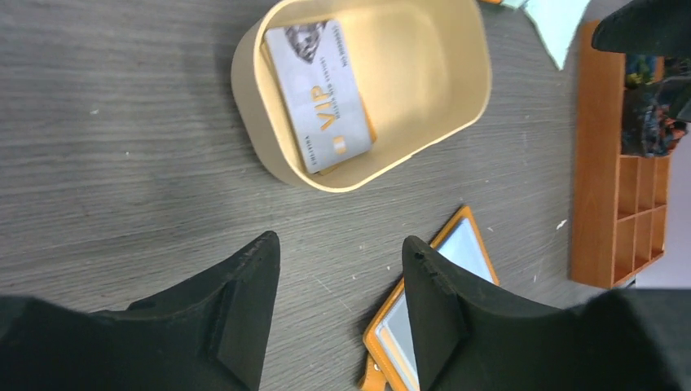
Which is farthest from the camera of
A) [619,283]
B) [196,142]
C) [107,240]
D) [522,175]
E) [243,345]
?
[619,283]

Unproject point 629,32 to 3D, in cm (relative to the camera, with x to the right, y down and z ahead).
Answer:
(13.2, -7.7, 16.2)

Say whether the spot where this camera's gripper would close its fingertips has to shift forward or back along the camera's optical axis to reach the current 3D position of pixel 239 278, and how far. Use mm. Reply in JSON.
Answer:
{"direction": "back", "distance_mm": 56}

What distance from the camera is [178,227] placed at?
0.605ft

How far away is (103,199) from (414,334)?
15.1 cm

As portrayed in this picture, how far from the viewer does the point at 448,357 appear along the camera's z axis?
0.082 metres

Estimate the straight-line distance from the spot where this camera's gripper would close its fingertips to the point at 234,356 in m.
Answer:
0.070

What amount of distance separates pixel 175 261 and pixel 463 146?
0.255 metres

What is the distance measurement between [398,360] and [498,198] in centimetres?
19.6

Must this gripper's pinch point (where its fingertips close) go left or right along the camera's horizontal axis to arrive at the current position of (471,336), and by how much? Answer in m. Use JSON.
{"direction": "right", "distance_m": 0.027}

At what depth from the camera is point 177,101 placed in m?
0.180

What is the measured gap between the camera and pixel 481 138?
33.9cm

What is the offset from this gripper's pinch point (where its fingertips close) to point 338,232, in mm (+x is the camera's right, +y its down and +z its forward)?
(-2, 6, 97)

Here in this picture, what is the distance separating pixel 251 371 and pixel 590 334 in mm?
92

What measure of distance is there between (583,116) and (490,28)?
21.7cm

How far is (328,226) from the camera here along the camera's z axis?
0.789 feet

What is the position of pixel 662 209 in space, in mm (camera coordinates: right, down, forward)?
(527, 20, 579)

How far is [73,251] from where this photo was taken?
15.8 centimetres

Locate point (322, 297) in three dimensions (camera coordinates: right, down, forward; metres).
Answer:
(-0.016, 0.068, 0.241)

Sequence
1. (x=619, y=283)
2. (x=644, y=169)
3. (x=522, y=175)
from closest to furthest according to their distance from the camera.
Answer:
(x=522, y=175) → (x=619, y=283) → (x=644, y=169)

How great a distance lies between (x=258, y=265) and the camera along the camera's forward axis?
0.364 feet

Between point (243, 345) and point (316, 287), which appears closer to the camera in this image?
point (243, 345)

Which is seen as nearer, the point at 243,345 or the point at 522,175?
the point at 243,345

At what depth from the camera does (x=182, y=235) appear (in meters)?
0.186

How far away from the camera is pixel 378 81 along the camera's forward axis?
9.95 inches

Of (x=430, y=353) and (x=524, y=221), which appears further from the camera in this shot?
(x=524, y=221)

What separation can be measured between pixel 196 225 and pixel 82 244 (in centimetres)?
5.1
